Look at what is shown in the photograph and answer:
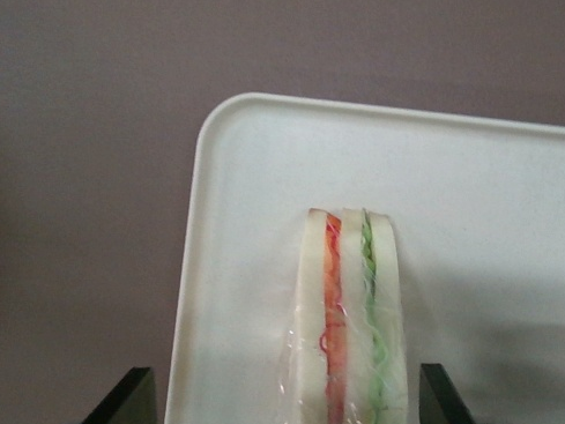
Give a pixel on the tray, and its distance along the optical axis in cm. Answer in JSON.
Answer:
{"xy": [500, 224], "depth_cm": 23.7}

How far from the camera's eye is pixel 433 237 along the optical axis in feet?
0.805

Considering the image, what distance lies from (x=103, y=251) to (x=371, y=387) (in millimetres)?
196

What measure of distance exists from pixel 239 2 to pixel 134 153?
0.112m

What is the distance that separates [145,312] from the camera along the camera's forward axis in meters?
0.291

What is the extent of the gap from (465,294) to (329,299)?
0.090 metres

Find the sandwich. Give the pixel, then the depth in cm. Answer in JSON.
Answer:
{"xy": [350, 352], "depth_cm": 18.6}

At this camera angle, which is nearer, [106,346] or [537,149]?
[537,149]

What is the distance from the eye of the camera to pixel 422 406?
0.137 metres

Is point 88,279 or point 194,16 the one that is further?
point 88,279

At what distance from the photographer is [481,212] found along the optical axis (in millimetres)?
239

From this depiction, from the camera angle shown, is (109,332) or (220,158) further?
(109,332)

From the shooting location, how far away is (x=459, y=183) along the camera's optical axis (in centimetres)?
24.1

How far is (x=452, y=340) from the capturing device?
0.245 m

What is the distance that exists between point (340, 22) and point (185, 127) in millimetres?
112

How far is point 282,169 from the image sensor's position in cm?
26.4

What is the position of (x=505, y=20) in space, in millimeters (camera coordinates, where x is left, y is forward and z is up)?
(-122, 233, 105)

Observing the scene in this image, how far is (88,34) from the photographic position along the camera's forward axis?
0.959ft

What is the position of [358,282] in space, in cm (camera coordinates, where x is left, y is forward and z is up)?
(-3.6, 20.8, -3.3)
